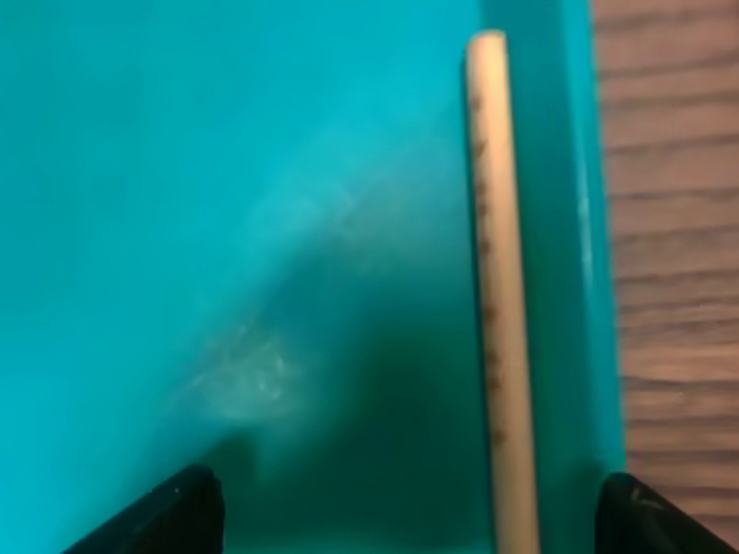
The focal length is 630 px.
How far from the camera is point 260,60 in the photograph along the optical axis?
120 mm

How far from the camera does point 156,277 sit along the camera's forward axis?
11.8 centimetres

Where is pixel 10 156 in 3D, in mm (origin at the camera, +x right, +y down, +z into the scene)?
(-66, -22, 120)

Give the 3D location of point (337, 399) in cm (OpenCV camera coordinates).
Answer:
(-0.6, 2.3, 11.6)

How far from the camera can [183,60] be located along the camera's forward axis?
4.72 inches

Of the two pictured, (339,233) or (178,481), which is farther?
(339,233)

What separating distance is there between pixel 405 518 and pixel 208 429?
3.9 centimetres

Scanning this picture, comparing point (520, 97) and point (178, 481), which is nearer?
point (178, 481)

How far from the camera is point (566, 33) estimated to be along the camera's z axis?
10.4 cm

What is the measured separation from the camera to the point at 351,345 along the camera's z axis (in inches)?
4.58

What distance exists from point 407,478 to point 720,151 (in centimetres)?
8.9

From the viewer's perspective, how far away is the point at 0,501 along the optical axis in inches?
4.59

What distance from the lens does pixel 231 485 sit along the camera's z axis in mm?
116

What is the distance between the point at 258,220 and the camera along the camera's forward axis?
11.8cm

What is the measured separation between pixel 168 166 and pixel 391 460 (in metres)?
0.069

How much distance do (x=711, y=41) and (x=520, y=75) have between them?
0.044 m

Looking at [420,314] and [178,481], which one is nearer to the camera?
[178,481]

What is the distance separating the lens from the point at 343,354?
0.116m

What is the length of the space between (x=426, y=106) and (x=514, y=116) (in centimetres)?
1.7

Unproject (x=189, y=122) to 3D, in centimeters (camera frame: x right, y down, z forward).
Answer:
(-3.3, -2.9, 12.0)
